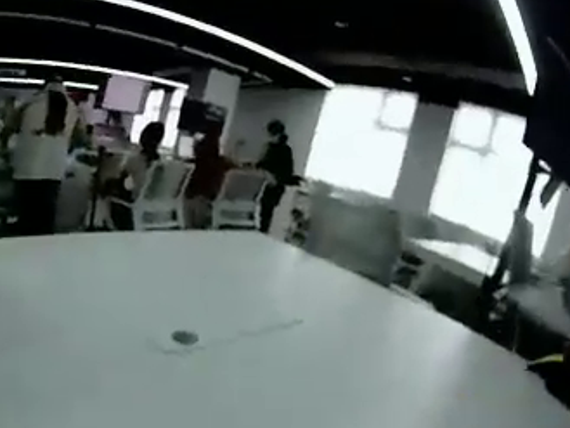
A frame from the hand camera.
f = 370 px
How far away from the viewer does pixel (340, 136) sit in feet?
About 18.4 feet.
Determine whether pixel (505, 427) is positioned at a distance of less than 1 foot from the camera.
No.
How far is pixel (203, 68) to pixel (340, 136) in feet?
That's roughly 8.8 feet.
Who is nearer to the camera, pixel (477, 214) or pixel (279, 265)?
That's pixel (279, 265).
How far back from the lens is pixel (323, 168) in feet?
Roughly 18.8 feet.
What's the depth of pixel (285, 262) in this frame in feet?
It's about 3.4 feet away.
